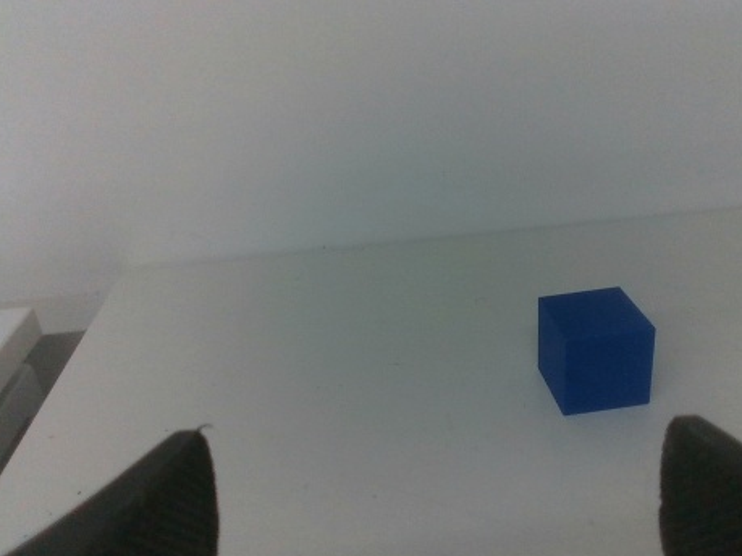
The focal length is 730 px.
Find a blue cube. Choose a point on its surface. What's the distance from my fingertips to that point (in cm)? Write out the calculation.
Where the fingertips would meet: pixel (444, 468), depth ≈ 11.9 cm
Blue cube: pixel (595, 362), depth ≈ 39.4 cm
Ahead = object depth − fingertip depth = 39.4 − 11.9 = 27.5 cm
Right of the fingertips ≈ 9.0 cm
Down from the fingertips ≈ 0.9 cm
Straight-line distance = √(ahead² + right² + down²) = √(27.5² + 9.0² + 0.9²) = 28.9 cm
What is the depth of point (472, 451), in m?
0.393
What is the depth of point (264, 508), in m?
0.369
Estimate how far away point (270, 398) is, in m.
0.448
